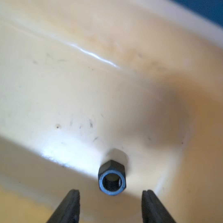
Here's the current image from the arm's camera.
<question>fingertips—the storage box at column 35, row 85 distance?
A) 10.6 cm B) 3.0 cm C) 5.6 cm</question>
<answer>A</answer>
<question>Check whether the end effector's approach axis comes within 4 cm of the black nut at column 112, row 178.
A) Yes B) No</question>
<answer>A</answer>
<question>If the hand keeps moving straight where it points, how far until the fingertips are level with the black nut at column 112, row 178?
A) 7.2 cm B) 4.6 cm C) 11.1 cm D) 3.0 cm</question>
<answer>D</answer>
